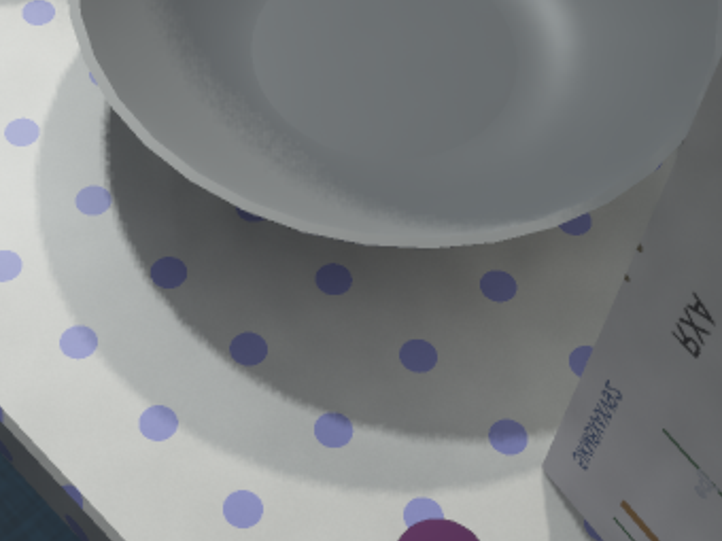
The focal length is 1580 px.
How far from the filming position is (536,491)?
0.398m

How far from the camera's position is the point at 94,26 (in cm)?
41.7

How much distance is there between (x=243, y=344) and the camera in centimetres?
41.1

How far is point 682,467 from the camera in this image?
34.1 centimetres

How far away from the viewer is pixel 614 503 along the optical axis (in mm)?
376

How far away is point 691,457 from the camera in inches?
13.22

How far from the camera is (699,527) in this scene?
34.8 centimetres

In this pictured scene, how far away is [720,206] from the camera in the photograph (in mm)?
282

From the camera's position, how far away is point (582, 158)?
430mm
